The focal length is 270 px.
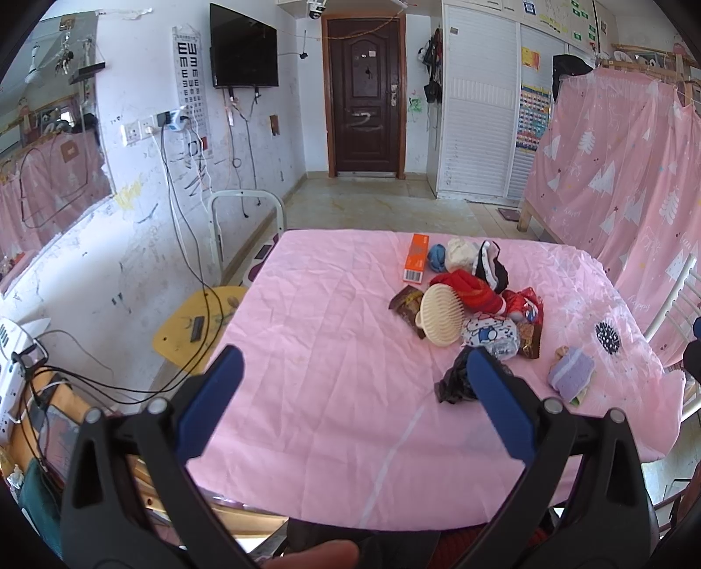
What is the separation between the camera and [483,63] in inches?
64.54

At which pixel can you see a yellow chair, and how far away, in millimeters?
[192, 333], 674 millimeters

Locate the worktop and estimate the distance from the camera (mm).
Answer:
(316, 333), 269 mm

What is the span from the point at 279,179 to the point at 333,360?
2344mm

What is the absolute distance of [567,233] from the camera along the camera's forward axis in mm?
1361

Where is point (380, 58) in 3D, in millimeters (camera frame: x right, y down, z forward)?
(286, -2369, 2216)

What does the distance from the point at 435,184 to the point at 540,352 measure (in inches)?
102.79

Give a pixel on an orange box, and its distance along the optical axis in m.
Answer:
(416, 262), 0.332 m

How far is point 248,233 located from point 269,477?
1827 millimetres

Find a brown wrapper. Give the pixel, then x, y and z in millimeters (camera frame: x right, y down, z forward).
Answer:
(405,301), at (55, 27, 284)

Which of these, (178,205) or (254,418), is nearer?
(254,418)

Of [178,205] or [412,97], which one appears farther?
[412,97]

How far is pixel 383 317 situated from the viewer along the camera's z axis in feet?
0.947

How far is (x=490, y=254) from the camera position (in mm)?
246

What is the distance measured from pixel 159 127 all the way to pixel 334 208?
170.5 centimetres

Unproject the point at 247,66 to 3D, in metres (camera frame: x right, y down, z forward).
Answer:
(-0.695, -1.374, 1.266)

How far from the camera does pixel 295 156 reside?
8.671 feet

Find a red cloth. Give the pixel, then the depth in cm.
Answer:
(469,289), 25.1 cm

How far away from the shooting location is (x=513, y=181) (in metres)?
2.308

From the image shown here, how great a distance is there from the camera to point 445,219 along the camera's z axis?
2169mm

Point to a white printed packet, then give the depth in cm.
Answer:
(491, 330), 21.9 cm

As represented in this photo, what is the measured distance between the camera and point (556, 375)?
185 mm

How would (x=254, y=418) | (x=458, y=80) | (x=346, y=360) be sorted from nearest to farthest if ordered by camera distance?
(x=254, y=418) → (x=346, y=360) → (x=458, y=80)
